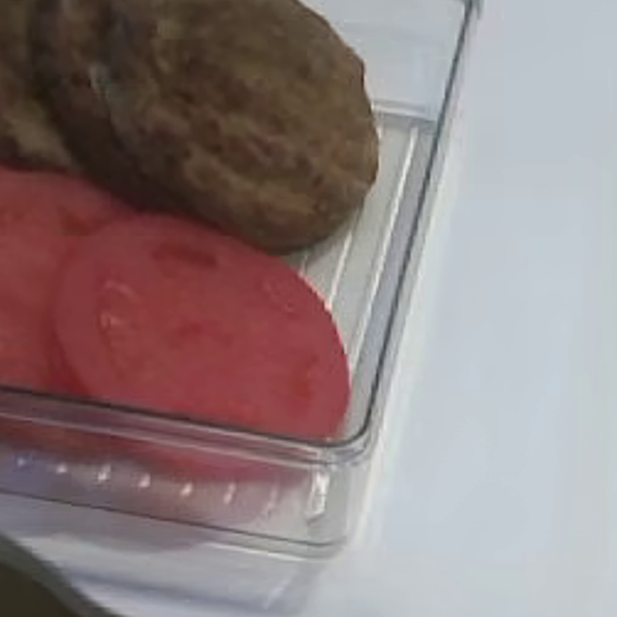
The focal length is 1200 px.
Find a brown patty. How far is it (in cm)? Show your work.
Pixel: (237, 92)
Edges: (113, 12), (365, 192)
Apparent span = √((365 − 113)² + (192 − 12)²) = 310 px
Actual span ≈ 8.5 cm
Distance from the camera = focal length × actual span ÷ apparent span = 1200 × 8.5 ÷ 310 = 32.9 cm
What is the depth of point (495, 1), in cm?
45.0
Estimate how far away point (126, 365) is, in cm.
29.1
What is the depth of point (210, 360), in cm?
30.7
